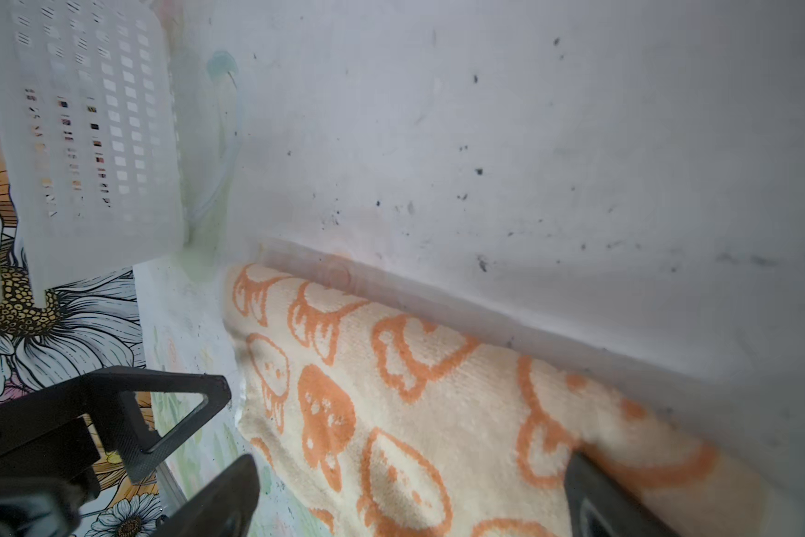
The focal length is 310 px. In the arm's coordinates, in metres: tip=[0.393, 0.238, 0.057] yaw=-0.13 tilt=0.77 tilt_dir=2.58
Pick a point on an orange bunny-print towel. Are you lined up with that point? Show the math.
Orange bunny-print towel: pixel (417, 430)
Spot straight below the gripper: (456, 429)
Error right in the picture ≈ -0.016 m
Error up in the picture ≈ -0.006 m
Picture right, in the arm's axes = (cos(yaw), sin(yaw)) = (cos(-0.13), sin(-0.13)) = (0.992, -0.130)
Picture up, in the arm's axes = (-sin(yaw), cos(yaw)) = (0.130, 0.992)
Move = error right · picture right + error up · picture up = -0.016 · (0.992, -0.130) + (-0.006) · (0.130, 0.992) = (-0.017, -0.004) m
New position = tip + move = (0.393, 0.238) + (-0.017, -0.004) = (0.376, 0.234) m
Distance to move = √((-0.017)² + (-0.004)²) = 0.017 m
Lined up (within 0.02 m)? 0.017 < 0.02, so yes
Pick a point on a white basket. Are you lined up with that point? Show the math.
White basket: pixel (76, 56)
Spot straight below the gripper: (456, 429)
Error right in the picture ≈ -0.288 m
Error up in the picture ≈ 0.187 m
Picture right, in the arm's axes = (cos(yaw), sin(yaw)) = (cos(-0.13), sin(-0.13)) = (0.992, -0.130)
Picture up, in the arm's axes = (-sin(yaw), cos(yaw)) = (0.130, 0.992)
Move = error right · picture right + error up · picture up = -0.288 · (0.992, -0.130) + 0.187 · (0.130, 0.992) = (-0.261, 0.223) m
New position = tip + move = (0.393, 0.238) + (-0.261, 0.223) = (0.132, 0.461) m
Distance to move = √((-0.261)² + 0.223²) = 0.343 m
Lined up (within 0.02 m)? 0.343 ≥ 0.02, so no
